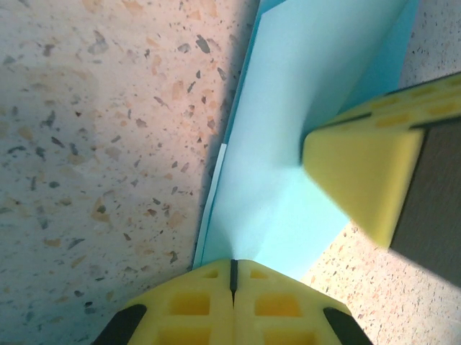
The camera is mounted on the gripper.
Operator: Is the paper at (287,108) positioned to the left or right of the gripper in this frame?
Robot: Right
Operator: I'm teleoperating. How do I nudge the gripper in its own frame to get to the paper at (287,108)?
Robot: Right: 17 mm, up: 50 mm, forward: 25 mm
